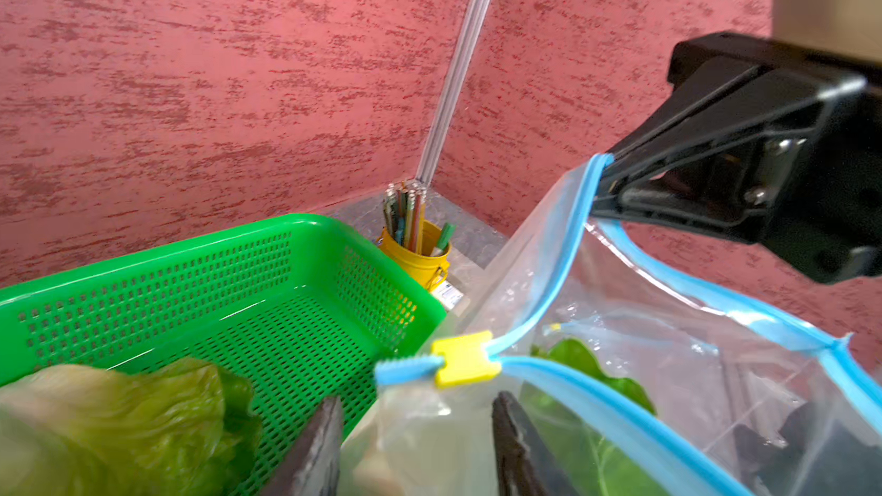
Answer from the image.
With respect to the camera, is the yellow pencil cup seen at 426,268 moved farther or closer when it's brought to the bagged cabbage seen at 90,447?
Closer
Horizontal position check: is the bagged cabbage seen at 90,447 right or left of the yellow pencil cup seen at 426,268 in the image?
Left
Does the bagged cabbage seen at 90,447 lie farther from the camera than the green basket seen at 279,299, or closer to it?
Closer
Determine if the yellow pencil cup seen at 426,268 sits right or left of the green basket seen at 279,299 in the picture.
Right
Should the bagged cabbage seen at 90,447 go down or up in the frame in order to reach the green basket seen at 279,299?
Up
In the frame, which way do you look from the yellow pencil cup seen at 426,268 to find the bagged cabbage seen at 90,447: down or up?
Down
